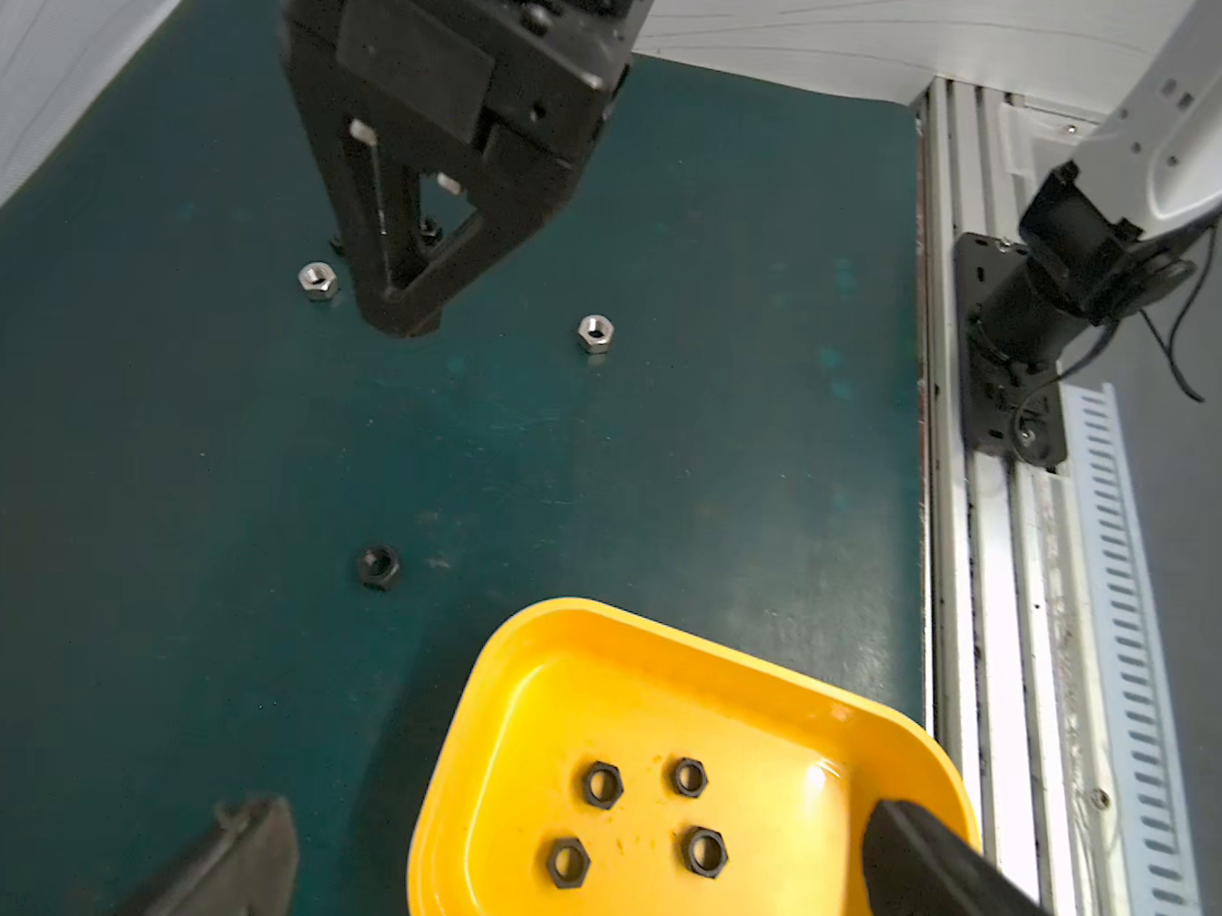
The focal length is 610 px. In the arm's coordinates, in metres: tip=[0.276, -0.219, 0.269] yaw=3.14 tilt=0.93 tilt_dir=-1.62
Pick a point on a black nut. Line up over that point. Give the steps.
Black nut: pixel (602, 785)
Spot straight below the gripper: (549, 821)
Gap right in the image ≈ 0.029 m
Gap up in the image ≈ 0.016 m
Image right, in the arm's axes = (cos(yaw), sin(yaw)) = (cos(3.14), sin(3.14)) = (-1.000, 0.002)
Image up, in the arm's axes = (-sin(yaw), cos(yaw)) = (-0.002, -1.000)
Move = gap right × image right + gap up × image up = 0.029 × (-1.000, 0.002) + 0.016 × (-0.002, -1.000) = (-0.029, -0.016) m
New position = tip + move = (0.276, -0.219) + (-0.029, -0.016) = (0.247, -0.235) m
Length of the move = √((-0.029)² + (-0.016)²) = 0.033 m
Lined up before moving (within 0.02 m)? 0.033 ≥ 0.02, so no
